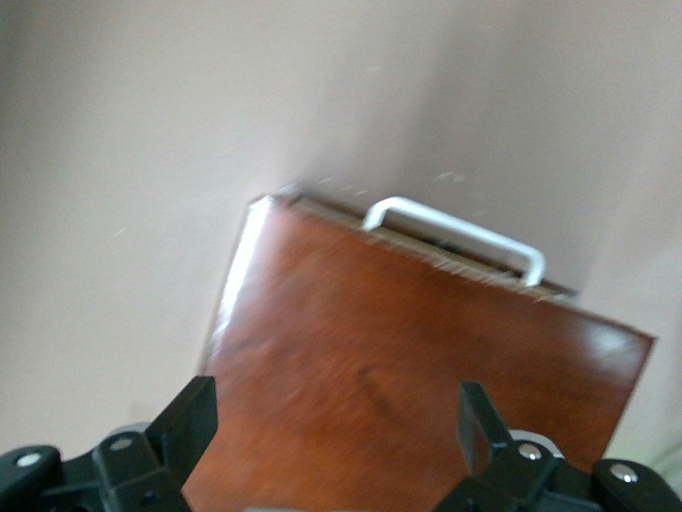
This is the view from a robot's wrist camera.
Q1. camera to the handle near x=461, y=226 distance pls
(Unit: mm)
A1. 519 mm

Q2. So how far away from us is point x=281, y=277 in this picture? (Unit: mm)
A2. 300 mm

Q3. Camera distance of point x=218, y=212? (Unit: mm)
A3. 494 mm

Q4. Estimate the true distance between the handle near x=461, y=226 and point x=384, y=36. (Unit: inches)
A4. 9.6 in

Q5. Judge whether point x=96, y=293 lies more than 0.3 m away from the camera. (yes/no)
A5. yes

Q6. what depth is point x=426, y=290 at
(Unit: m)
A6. 0.311 m

